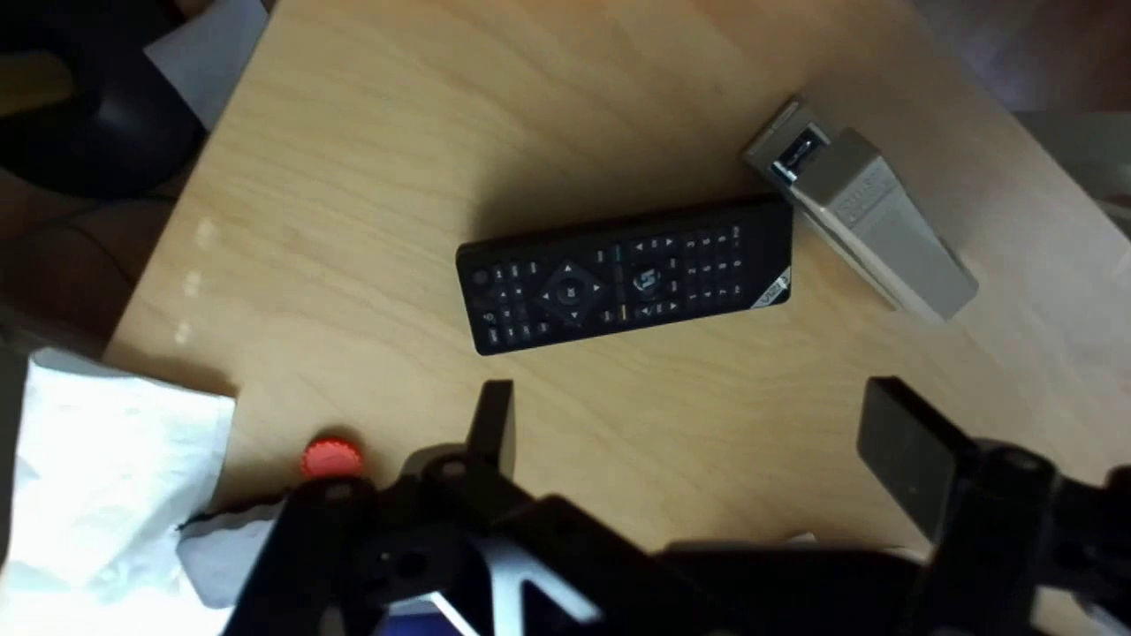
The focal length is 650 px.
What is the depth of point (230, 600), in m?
0.365
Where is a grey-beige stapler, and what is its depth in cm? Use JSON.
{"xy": [884, 222], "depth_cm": 28.0}
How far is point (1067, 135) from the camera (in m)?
0.409
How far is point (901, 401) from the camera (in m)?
0.142
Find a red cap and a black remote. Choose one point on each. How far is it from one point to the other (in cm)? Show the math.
Red cap: at (331, 460), depth: about 35.6 cm
Black remote: at (627, 274), depth: about 29.8 cm
Difference across the image: about 18.5 cm
Depth difference = 35.6 - 29.8 = 5.8 cm
Total distance = sqrt(difference across the image^2 + depth difference^2) = sqrt(18.5^2 + 5.8^2) = 19.4 cm
